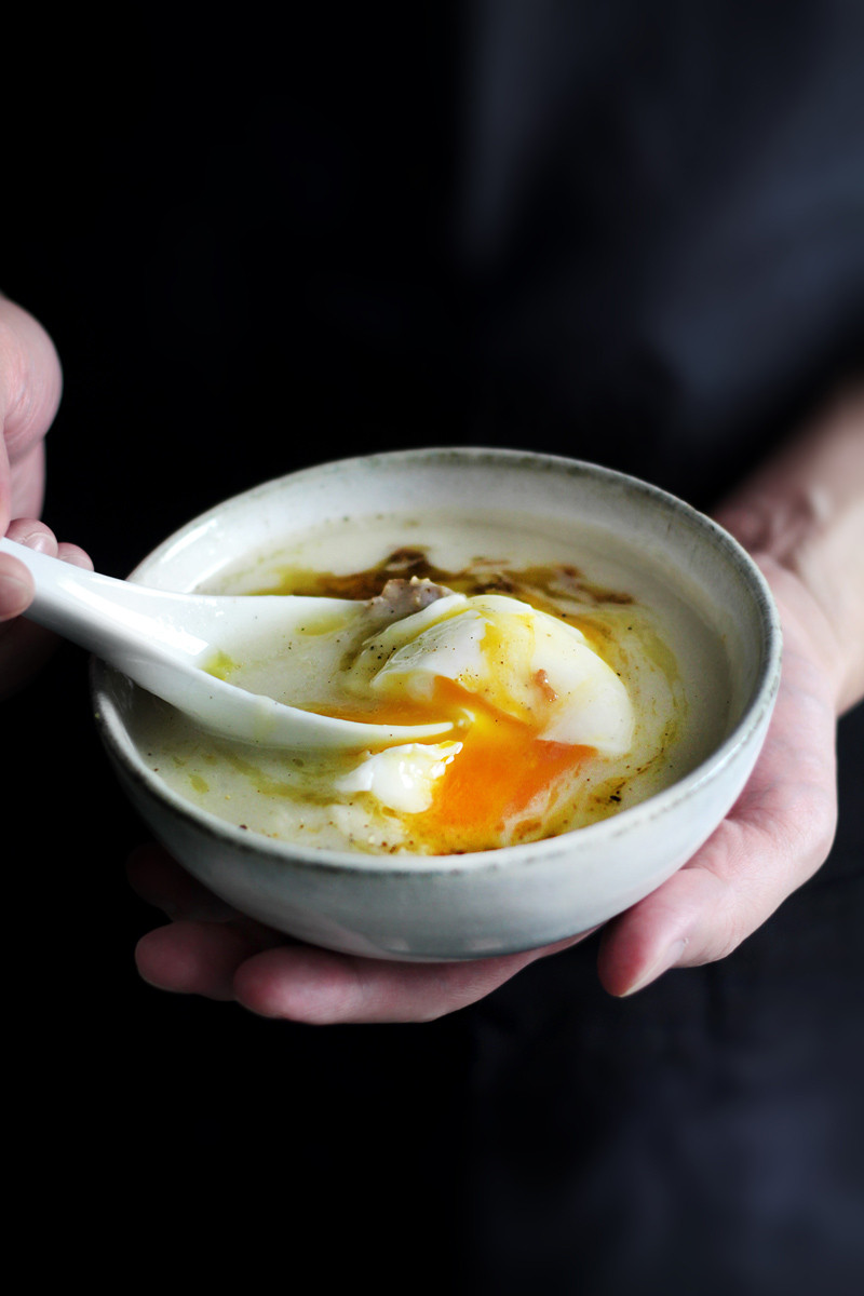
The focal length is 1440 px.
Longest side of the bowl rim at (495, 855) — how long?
13.3 cm or so.
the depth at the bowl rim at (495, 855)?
26.1 cm or so.
